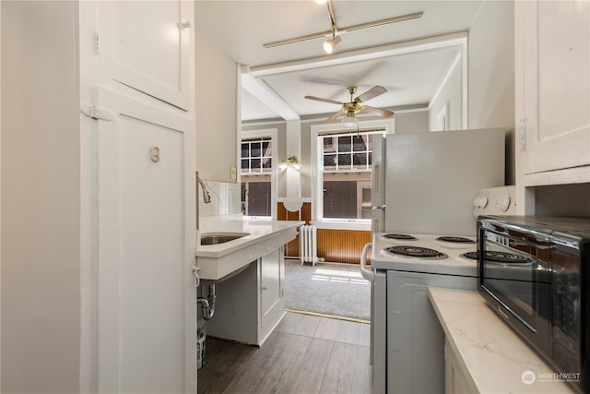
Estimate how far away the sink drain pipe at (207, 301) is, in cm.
155.0
